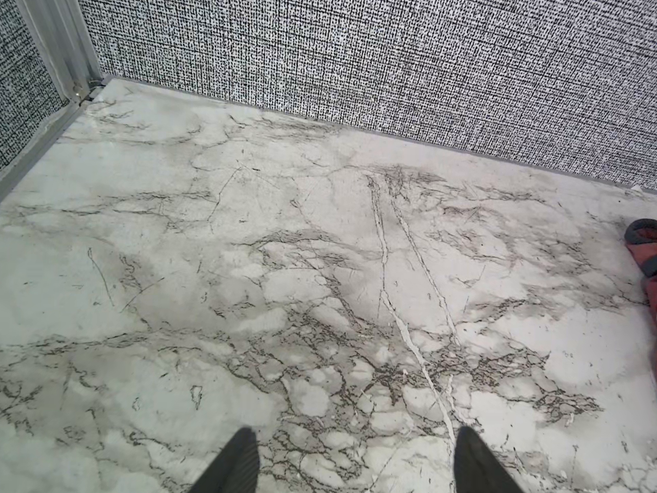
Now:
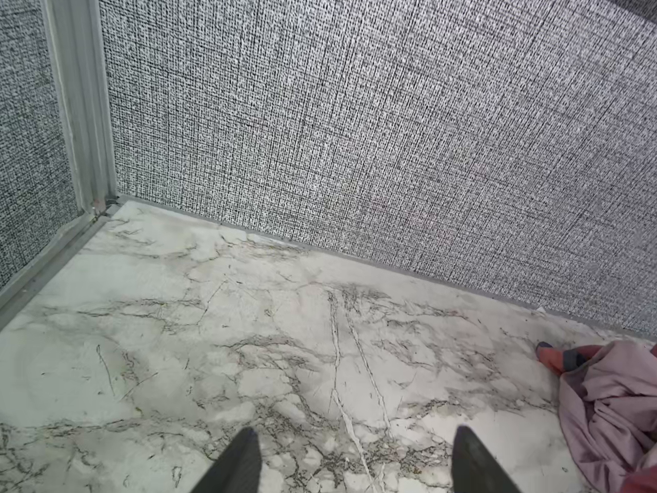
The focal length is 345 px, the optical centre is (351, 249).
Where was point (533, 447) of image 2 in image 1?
[637, 350]
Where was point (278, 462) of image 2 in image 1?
[319, 377]
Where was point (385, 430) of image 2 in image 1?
[450, 336]
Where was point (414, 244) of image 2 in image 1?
[473, 112]
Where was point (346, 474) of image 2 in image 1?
[406, 389]
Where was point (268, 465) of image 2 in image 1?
[308, 382]
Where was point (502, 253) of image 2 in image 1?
[593, 115]
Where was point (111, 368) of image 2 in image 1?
[107, 274]
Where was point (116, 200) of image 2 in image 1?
[100, 82]
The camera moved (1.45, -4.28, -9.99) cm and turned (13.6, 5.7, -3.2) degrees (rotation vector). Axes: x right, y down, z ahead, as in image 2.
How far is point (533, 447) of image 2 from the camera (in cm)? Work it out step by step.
Same point in image 1: (637, 350)
Lens distortion: small, but non-square pixels can throw off triangulation
Depth by eye ≈ 44.2 cm
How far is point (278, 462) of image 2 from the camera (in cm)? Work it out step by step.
Same point in image 1: (319, 377)
Lens distortion: small, but non-square pixels can throw off triangulation
Depth by eye ≈ 33.8 cm
